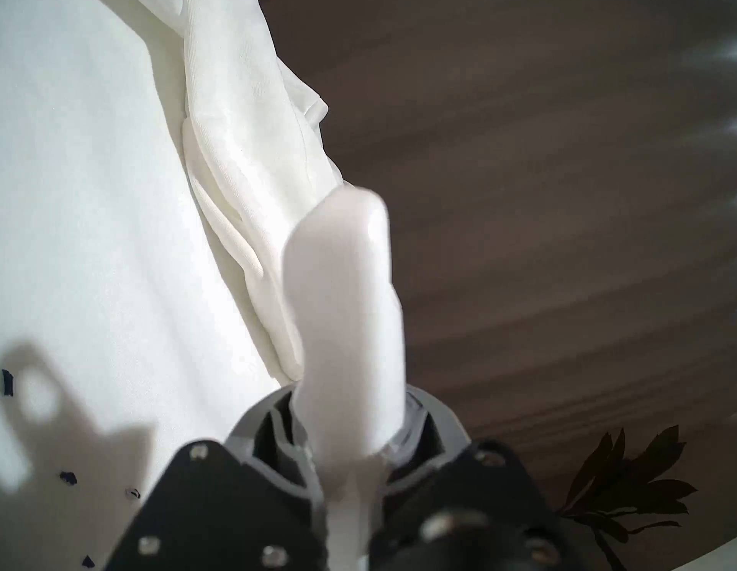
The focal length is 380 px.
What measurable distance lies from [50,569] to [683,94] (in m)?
1.35

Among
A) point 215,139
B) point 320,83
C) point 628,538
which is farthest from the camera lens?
point 628,538

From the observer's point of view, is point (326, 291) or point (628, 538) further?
point (628, 538)

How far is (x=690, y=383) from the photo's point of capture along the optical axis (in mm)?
1183

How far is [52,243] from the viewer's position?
0.12m

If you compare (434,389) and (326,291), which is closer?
(326,291)

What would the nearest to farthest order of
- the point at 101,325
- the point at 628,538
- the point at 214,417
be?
the point at 101,325, the point at 214,417, the point at 628,538

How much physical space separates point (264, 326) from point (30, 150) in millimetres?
173

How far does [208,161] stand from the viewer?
0.718 feet

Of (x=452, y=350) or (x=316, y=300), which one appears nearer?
(x=316, y=300)

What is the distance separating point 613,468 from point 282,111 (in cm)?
143.0

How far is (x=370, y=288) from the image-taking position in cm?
8.2

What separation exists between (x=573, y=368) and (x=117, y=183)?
1303 millimetres

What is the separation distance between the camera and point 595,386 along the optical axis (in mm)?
1186

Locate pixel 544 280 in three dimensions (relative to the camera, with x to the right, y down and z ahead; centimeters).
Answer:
(50.3, -1.3, 104.8)

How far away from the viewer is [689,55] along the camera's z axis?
0.80m

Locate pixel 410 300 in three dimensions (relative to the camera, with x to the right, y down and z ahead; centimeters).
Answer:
(12.6, 4.6, 110.1)

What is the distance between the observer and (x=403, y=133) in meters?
0.91

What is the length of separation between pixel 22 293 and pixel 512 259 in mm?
1066

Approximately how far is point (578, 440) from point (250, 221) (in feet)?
4.88

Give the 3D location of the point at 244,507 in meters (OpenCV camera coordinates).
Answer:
(-0.023, 0.041, 0.065)

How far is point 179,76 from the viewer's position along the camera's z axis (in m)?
0.23

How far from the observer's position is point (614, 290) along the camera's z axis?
105.1 centimetres
